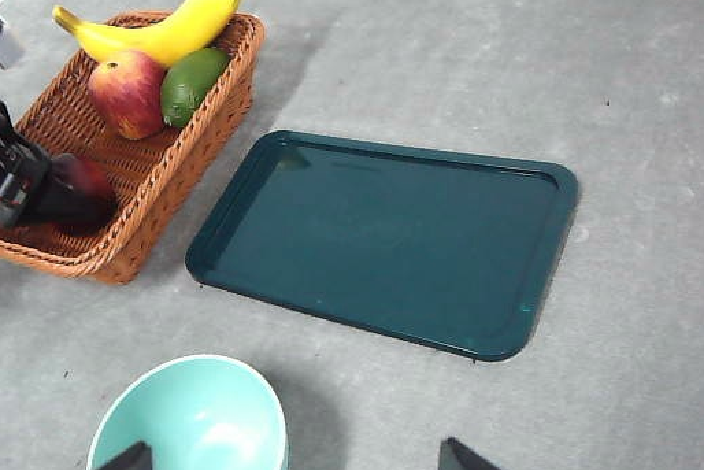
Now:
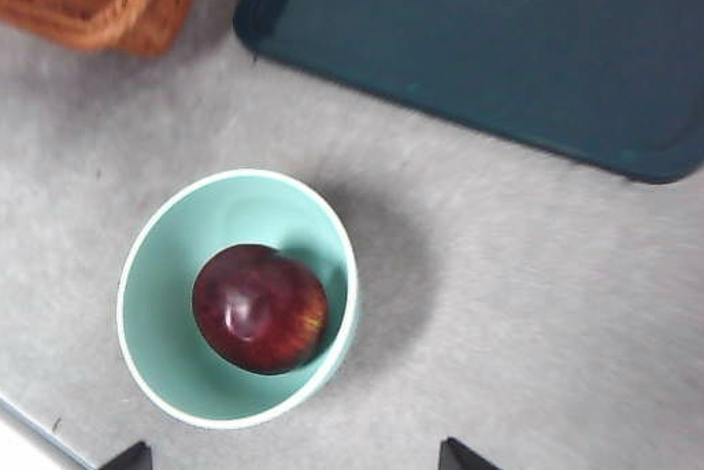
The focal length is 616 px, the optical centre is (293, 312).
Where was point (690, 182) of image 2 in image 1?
[514, 359]
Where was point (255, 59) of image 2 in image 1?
[201, 285]
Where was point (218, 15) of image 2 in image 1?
[173, 255]
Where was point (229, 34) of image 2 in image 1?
[181, 268]
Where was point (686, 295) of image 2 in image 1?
[524, 437]
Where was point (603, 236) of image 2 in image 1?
[462, 399]
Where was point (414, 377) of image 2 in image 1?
out of view
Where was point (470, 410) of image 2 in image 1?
out of view
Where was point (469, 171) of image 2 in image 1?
[363, 358]
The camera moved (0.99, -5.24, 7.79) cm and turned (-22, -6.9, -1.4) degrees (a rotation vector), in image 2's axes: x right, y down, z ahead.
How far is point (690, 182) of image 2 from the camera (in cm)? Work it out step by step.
Match in image 1: (514, 359)
Lens distortion: small
With the camera's turn undone = (514, 359) rotated by (22, 6.9, 1.4) degrees = (617, 119)
Parallax in x = 617 - 690 = -73 px
Pixels from centre = 617 - 293 = 324 px
Depth = (focal length × move right - pixels from centre × move ahead) / parallax = (616 × 0.99 - 324 × 7.79) / (-73) = (609.84 - 2523.96) / (-73) = -1914.12 / (-73) = 26.2 cm
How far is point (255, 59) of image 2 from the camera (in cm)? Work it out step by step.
Match in image 1: (201, 285)
Lens distortion: small
With the camera's turn undone = (201, 285) rotated by (22, 6.9, 1.4) degrees = (275, 31)
Parallax in y = 31 - 59 = -28 px
Pixels from centre = 31 - 312 = -281 px
Depth = (focal length × move down - pixels from centre × move ahead) / parallax = (616 × (-5.24) - (-281) × 7.79) / (-28) = (-3227.84 - (-2188.99)) / (-28) = -1038.85 / (-28) = 37.1 cm
